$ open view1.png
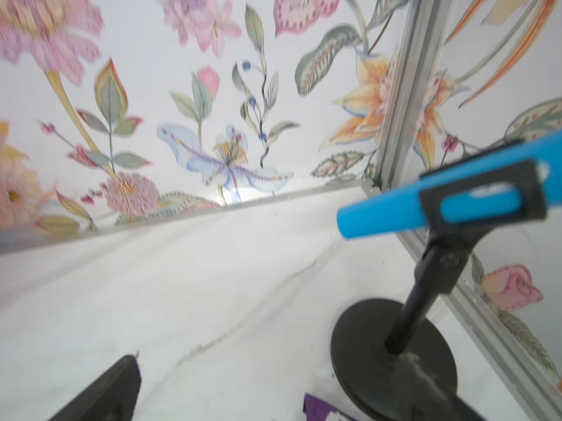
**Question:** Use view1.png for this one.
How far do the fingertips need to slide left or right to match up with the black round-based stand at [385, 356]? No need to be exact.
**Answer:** right 119 millimetres

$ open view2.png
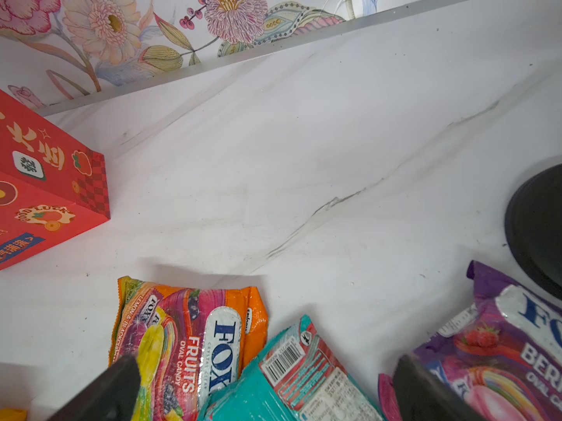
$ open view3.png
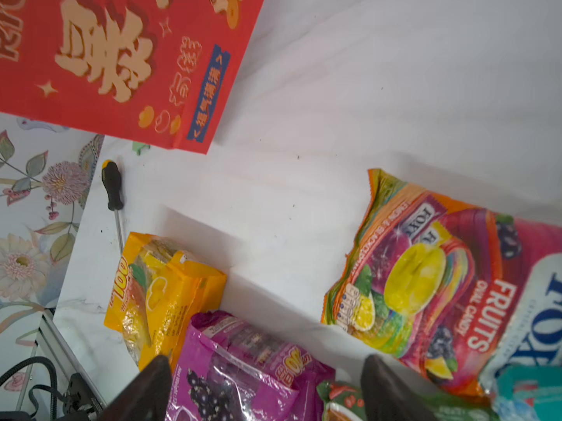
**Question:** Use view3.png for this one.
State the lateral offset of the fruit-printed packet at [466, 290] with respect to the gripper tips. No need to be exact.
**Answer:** right 134 millimetres

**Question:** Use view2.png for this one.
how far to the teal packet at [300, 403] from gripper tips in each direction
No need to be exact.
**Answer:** right 31 millimetres; down 127 millimetres; forward 62 millimetres

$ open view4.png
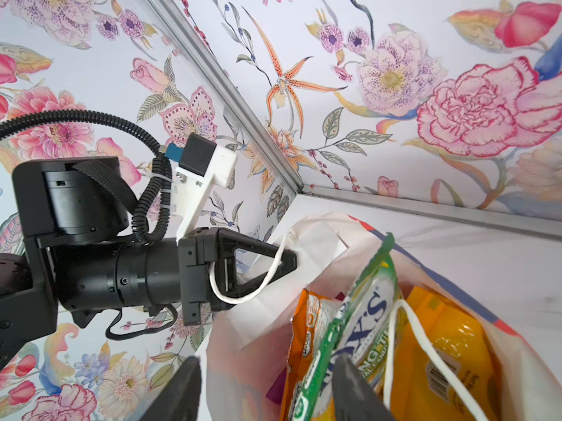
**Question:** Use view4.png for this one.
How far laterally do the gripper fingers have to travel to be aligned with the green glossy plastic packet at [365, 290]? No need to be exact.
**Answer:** right 66 millimetres

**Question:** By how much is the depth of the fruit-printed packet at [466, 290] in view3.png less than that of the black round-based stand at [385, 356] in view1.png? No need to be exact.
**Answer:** 79 millimetres

